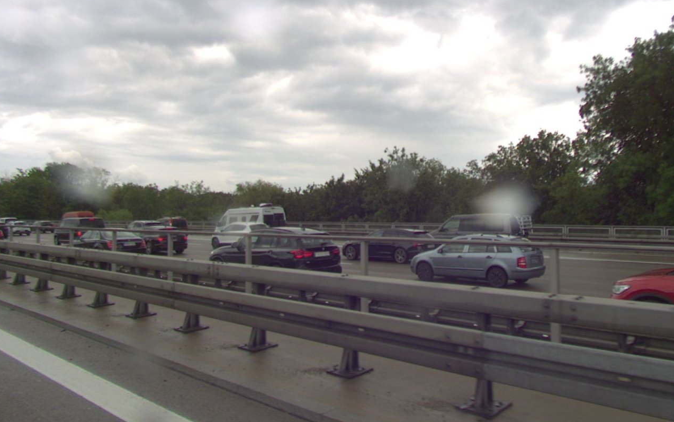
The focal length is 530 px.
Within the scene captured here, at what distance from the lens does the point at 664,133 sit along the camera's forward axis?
129 feet

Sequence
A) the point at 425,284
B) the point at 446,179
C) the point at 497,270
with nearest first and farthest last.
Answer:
1. the point at 497,270
2. the point at 425,284
3. the point at 446,179

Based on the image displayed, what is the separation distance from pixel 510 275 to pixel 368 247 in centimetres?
878

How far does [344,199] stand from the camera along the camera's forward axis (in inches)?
2367

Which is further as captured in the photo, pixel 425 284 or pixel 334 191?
pixel 334 191

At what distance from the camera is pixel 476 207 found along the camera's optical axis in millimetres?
69118

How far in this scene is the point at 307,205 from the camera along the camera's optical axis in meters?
62.9

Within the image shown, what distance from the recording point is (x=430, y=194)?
4884 cm

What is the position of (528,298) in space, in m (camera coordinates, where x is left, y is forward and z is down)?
(-4.64, 12.50, 2.05)

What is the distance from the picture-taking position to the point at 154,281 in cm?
1356

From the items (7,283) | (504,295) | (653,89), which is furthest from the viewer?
(653,89)

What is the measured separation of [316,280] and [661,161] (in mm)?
30836

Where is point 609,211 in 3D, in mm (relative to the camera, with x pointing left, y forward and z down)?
(-27298, 51074, 60)

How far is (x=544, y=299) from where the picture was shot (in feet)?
40.2

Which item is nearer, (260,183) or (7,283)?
(7,283)

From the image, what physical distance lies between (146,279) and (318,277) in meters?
4.44

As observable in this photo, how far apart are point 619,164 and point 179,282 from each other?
96.7 feet

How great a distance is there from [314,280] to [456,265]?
4.24 metres

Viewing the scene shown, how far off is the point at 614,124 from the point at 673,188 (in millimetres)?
7535

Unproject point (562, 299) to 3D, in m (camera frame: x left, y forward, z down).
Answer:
(-5.26, 12.01, 2.01)

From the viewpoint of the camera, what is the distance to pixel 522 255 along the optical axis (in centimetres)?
1378

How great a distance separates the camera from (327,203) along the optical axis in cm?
5886

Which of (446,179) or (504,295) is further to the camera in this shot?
(446,179)
